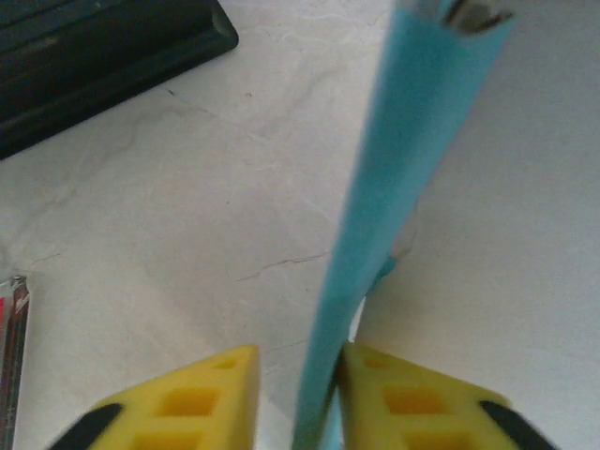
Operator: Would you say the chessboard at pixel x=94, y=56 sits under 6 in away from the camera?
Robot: yep
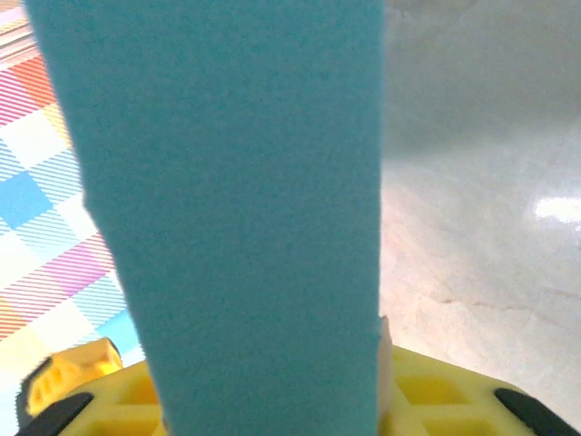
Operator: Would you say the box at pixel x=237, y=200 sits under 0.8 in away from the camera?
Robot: nope
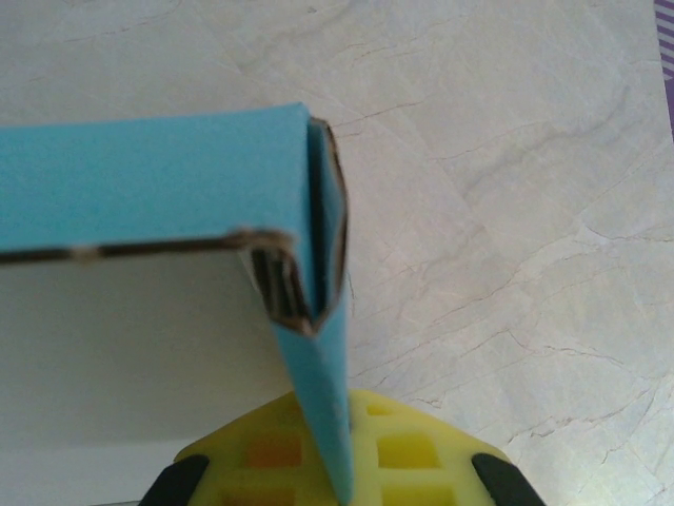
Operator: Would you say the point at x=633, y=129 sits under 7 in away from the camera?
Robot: nope
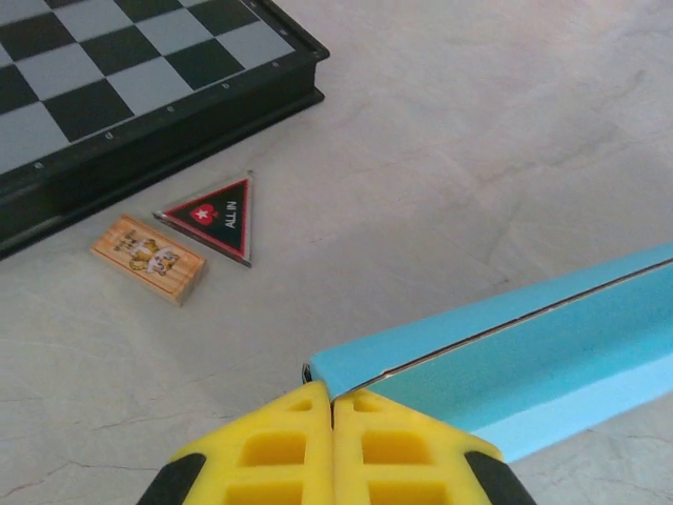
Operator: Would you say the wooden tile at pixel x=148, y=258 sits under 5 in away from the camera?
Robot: nope
